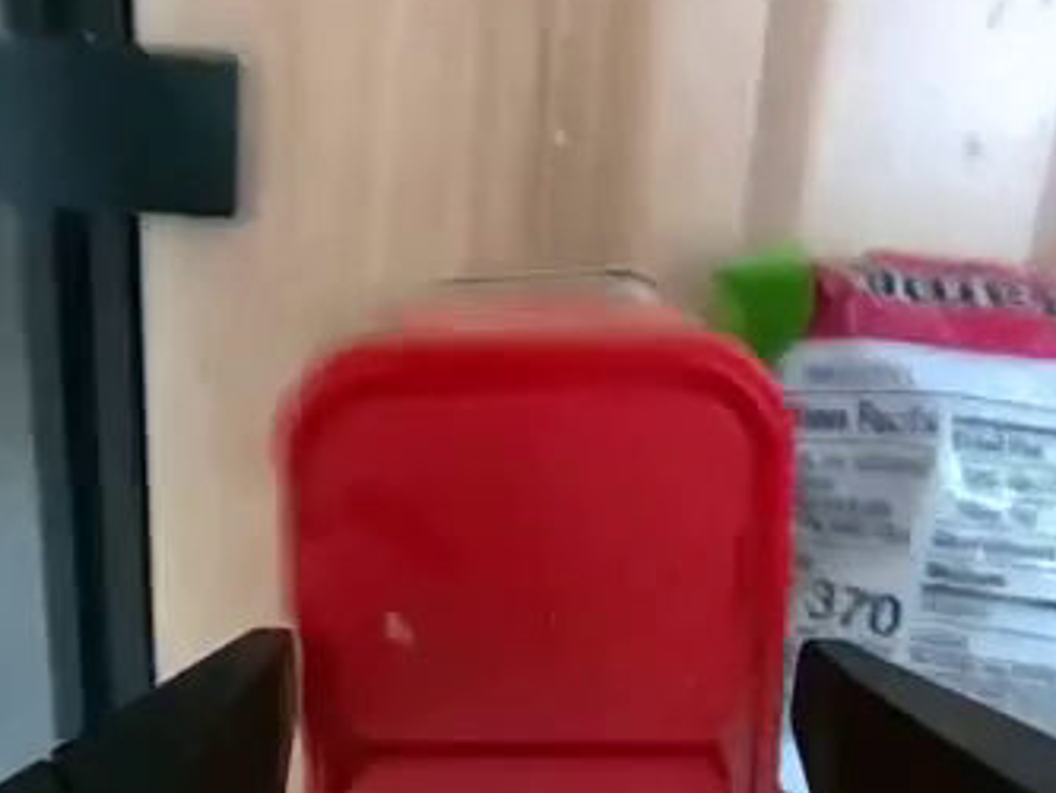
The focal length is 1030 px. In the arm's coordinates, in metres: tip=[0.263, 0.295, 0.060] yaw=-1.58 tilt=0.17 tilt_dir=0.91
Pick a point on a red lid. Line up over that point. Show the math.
Red lid: pixel (540, 477)
Where the gripper would land: (555, 678)
Gap right in the image ≈ -0.001 m
Gap up in the image ≈ 0.025 m
Image right, in the arm's axes = (cos(yaw), sin(yaw)) = (cos(-1.58), sin(-1.58)) = (-0.009, -1.000)
Image up, in the arm's axes = (-sin(yaw), cos(yaw)) = (1.000, -0.009)
Move = gap right × image right + gap up × image up = -0.001 × (-0.009, -1.000) + 0.025 × (1.000, -0.009) = (0.025, 0.001) m
Target = tip + move = (0.263, 0.295) + (0.025, 0.001) = (0.288, 0.296) m
Distance to move = √(0.025² + 0.001²) = 0.025 m
Lined up to begin with (within 0.02 m)? 0.025 ≥ 0.02, so no
